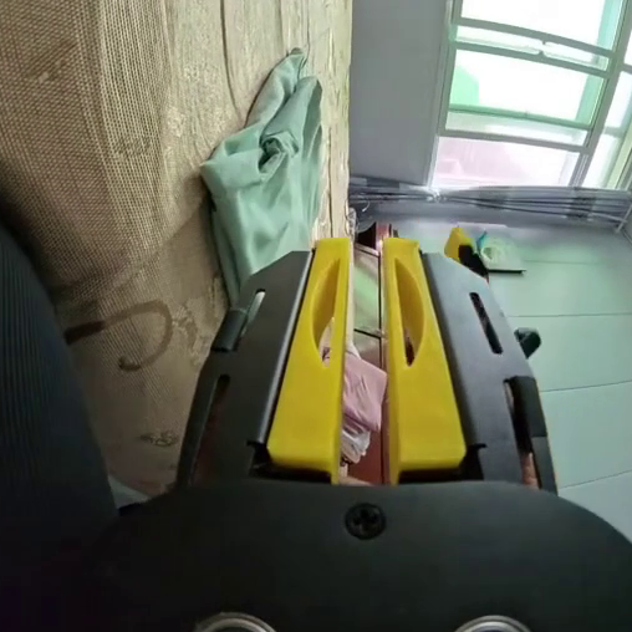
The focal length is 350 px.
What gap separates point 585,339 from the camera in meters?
2.061

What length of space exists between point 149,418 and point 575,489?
2168mm

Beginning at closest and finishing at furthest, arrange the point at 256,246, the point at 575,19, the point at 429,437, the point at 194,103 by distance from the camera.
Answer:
the point at 429,437 < the point at 194,103 < the point at 256,246 < the point at 575,19

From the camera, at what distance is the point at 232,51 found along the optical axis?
0.755 feet

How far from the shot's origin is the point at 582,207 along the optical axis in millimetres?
2610

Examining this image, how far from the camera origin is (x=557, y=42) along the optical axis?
1713 millimetres

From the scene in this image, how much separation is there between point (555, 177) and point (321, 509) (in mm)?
3679

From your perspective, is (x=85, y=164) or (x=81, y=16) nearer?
(x=81, y=16)

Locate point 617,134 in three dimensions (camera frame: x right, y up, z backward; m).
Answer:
(2.823, 1.585, -2.194)

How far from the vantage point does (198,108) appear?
194 millimetres

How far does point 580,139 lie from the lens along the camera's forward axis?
7.521 ft

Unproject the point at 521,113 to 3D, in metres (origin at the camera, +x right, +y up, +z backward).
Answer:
(1.710, 1.642, -2.266)

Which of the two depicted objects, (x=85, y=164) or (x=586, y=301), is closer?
(x=85, y=164)

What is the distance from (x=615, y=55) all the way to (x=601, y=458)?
9.977ft

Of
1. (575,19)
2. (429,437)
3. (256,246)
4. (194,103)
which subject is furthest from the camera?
(575,19)

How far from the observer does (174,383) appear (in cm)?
24.7

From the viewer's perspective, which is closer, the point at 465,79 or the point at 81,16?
the point at 81,16

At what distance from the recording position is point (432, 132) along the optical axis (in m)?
2.387

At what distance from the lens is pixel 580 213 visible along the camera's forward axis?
8.715 feet

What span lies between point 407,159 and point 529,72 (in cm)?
127.6

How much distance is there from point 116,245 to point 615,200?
3.928 m

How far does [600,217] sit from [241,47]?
12.422 feet

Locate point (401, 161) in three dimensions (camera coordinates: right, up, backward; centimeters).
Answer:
(68.7, 125.5, -262.1)
